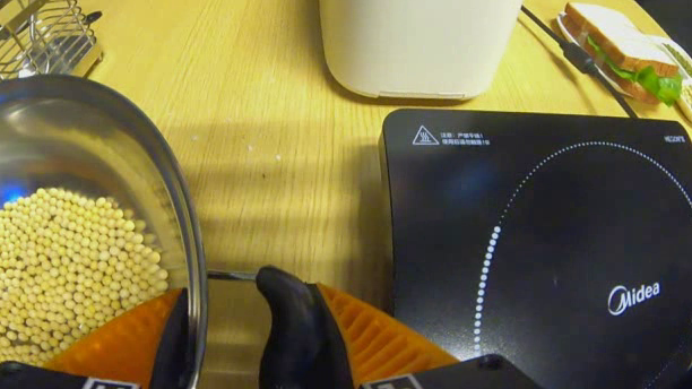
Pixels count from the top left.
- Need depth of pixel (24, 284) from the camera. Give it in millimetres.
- 138 mm.
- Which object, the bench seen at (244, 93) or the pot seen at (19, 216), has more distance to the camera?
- That's the bench.
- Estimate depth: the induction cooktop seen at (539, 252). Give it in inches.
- Looks like 6.4 in.
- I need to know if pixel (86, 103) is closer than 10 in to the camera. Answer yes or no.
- Yes.
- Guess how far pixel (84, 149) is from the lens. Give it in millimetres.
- It's about 157 mm away.
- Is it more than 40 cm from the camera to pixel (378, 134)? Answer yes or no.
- No.
